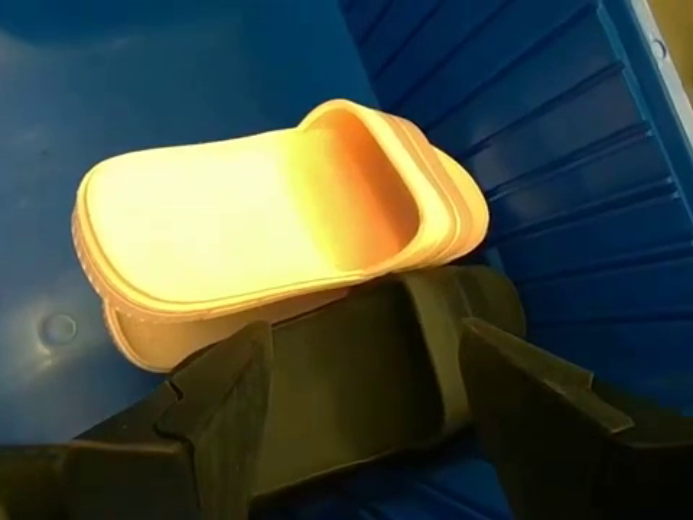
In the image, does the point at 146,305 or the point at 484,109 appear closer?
the point at 146,305

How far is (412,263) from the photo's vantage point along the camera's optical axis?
0.815 feet

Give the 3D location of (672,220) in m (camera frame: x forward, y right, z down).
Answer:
(0.235, 0.161, -0.020)

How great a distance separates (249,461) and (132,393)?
0.783 ft

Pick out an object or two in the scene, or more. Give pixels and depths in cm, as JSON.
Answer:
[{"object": "black slide", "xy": [371, 369], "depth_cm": 25.2}]

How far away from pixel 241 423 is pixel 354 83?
0.368 meters

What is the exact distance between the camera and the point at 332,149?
0.866 ft

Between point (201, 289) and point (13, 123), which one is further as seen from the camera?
point (13, 123)

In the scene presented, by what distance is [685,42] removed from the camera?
197.8 cm

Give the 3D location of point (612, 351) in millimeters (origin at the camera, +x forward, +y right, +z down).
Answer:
(276, 155, 53)

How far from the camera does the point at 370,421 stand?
0.245 meters

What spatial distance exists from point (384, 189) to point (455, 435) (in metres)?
0.138

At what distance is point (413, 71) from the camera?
35.9 centimetres

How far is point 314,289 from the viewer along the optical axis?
232mm

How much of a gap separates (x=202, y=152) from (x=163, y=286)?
7.0cm

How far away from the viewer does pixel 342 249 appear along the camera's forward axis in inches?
9.53

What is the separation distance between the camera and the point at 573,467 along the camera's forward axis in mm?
68
